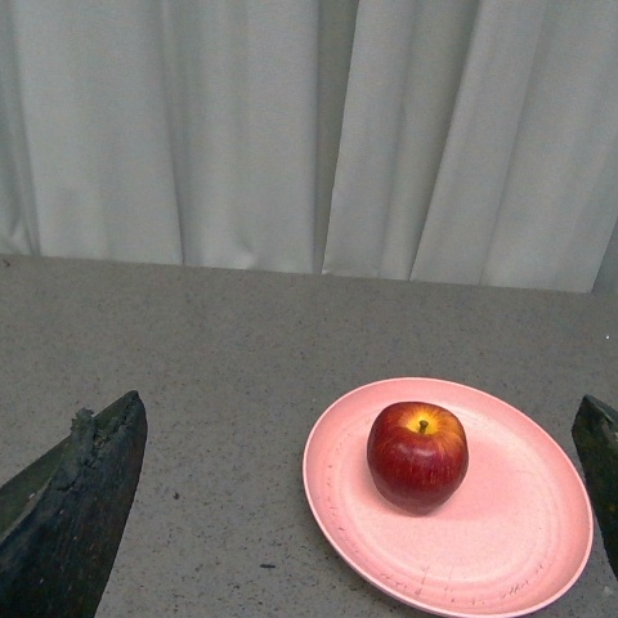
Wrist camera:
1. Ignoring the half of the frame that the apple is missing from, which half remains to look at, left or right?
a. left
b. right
b
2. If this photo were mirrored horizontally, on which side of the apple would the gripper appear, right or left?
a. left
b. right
b
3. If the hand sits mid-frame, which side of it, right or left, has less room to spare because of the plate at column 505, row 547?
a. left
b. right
b
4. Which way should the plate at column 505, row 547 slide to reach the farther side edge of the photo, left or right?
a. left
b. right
a
